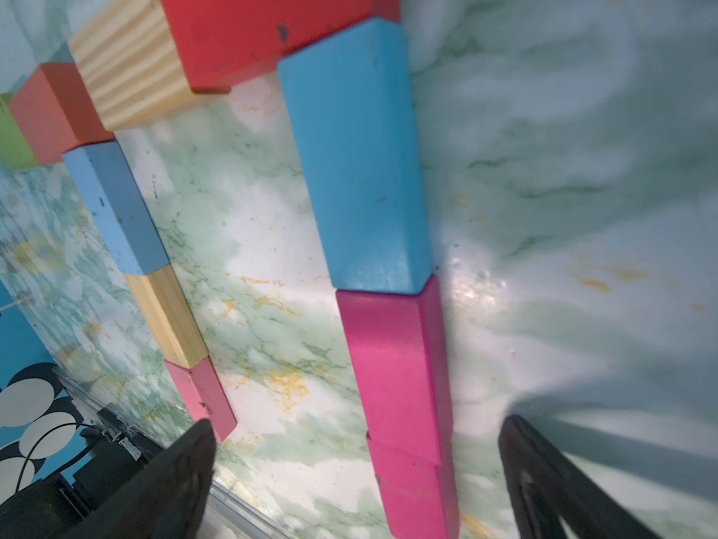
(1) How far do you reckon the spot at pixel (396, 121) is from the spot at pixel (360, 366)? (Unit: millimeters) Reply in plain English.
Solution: About 67 mm apart.
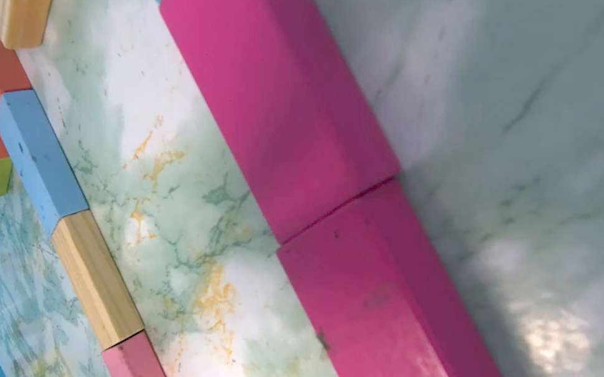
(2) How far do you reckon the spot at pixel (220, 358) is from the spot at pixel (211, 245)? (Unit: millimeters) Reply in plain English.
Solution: About 44 mm apart.
